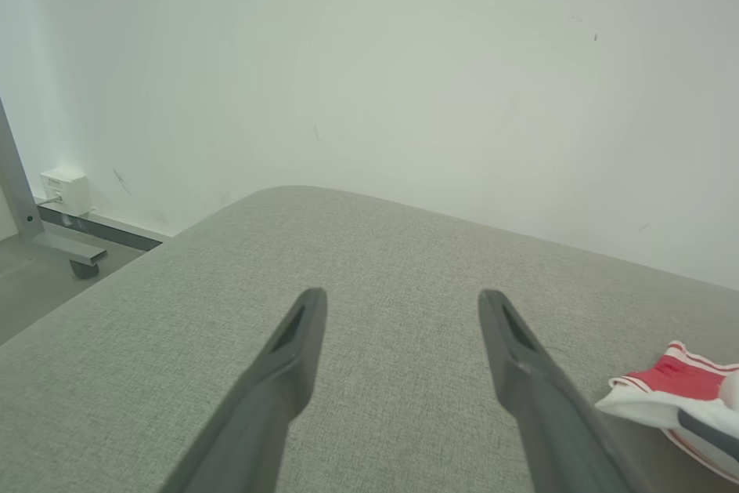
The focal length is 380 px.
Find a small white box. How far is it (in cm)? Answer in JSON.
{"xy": [66, 183], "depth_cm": 83.6}
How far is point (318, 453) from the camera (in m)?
0.204
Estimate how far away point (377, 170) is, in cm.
68.5
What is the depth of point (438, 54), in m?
0.579
